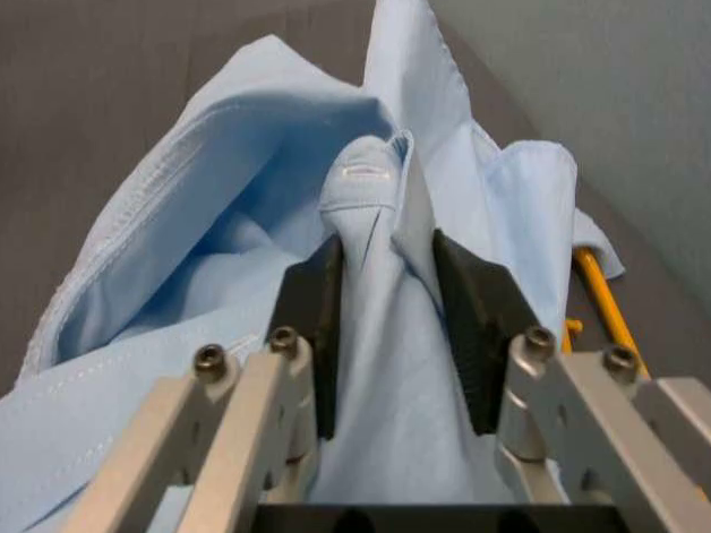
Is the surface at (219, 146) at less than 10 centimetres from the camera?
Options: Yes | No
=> No
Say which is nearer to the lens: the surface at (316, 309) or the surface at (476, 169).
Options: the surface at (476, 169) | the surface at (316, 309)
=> the surface at (316, 309)
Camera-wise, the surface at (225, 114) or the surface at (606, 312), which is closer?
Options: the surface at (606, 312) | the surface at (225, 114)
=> the surface at (225, 114)
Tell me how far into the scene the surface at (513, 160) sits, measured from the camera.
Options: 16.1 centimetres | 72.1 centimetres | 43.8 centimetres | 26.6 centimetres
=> 26.6 centimetres
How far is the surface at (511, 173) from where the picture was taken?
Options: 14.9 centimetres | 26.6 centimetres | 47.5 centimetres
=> 26.6 centimetres
